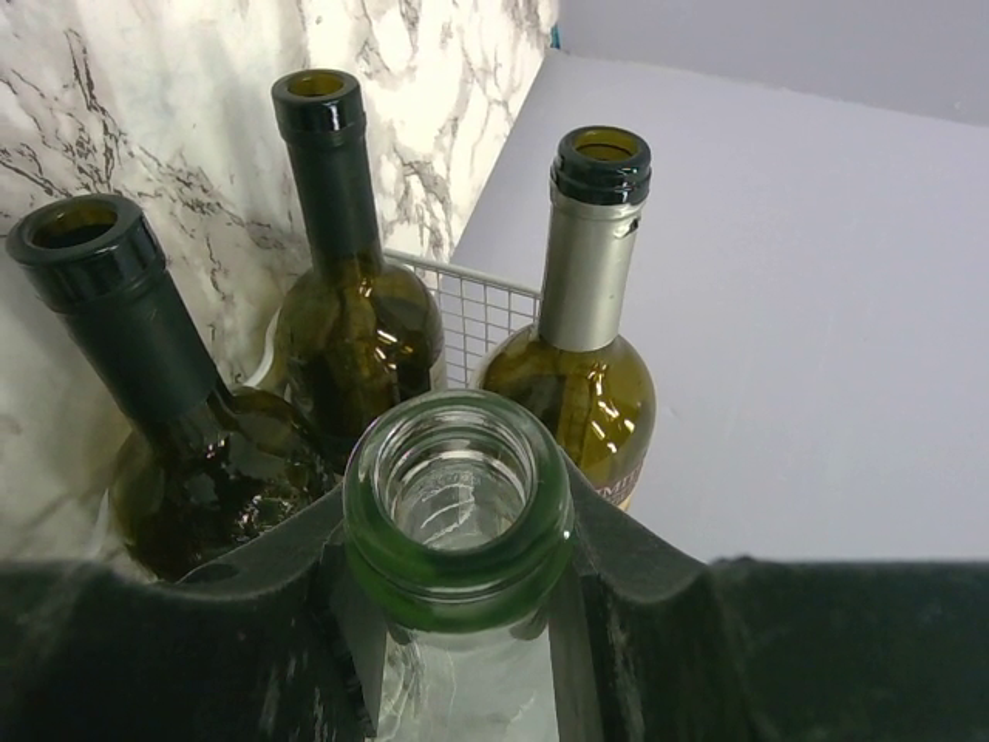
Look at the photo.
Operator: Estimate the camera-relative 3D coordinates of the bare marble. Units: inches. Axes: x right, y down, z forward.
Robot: (-4.6, -3.4, 7.5)
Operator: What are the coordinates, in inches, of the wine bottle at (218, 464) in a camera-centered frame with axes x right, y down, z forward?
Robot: (-3.5, 1.1, 7.4)
